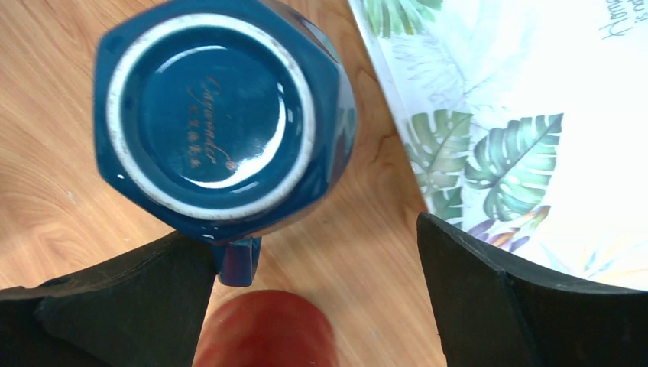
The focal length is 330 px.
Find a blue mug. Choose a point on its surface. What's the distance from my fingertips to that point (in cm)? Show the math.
Where the fingertips would meet: at (307, 221), depth: about 14.9 cm
Blue mug: at (225, 118), depth: about 7.3 cm
Forward = object depth - fingertip depth = 7.3 - 14.9 = -7.6 cm
Right of the fingertips: about -1.5 cm
Down from the fingertips: about -3.2 cm
Total distance = sqrt(forward^2 + right^2 + down^2) = sqrt((-7.6)^2 + (-1.5)^2 + (-3.2)^2) = 8.4 cm
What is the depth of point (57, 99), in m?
0.17
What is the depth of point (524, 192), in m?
0.20
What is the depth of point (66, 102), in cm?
17.4
